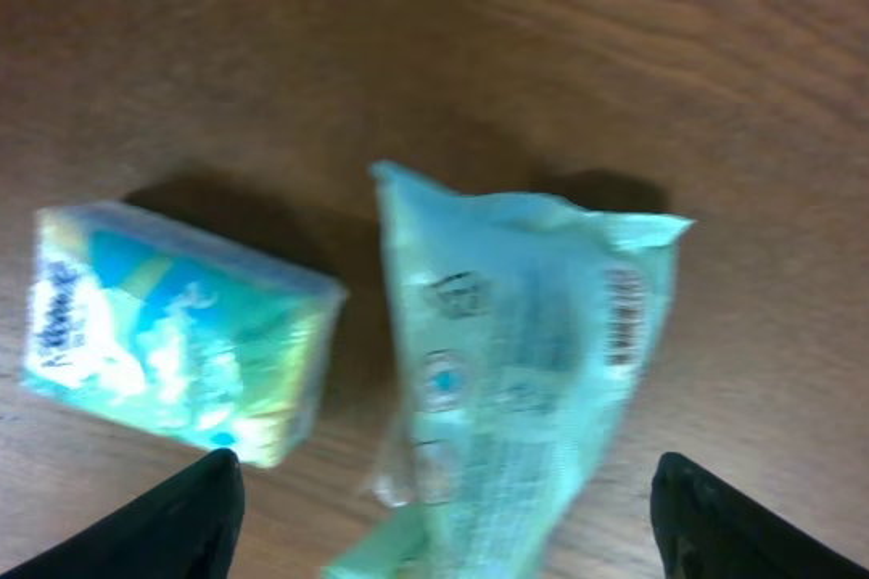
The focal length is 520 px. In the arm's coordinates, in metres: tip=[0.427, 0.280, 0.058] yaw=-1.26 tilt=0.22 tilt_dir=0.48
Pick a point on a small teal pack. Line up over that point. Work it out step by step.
Small teal pack: at (179, 335)
Going straight down, the gripper lands at: (445, 450)
Error right in the image ≈ -0.065 m
Error up in the image ≈ 0.017 m
Image right, in the arm's axes = (cos(yaw), sin(yaw)) = (cos(-1.26), sin(-1.26)) = (0.306, -0.952)
Image up, in the arm's axes = (-sin(yaw), cos(yaw)) = (0.952, 0.306)
Move = error right × image right + error up × image up = -0.065 × (0.306, -0.952) + 0.017 × (0.952, 0.306) = (-0.004, 0.067) m
New position = tip + move = (0.427, 0.280) + (-0.004, 0.067) = (0.423, 0.347) m
Distance to move = √((-0.004)² + 0.067²) = 0.067 m
Lined up already (within 0.02 m)? 0.067 ≥ 0.02, so no
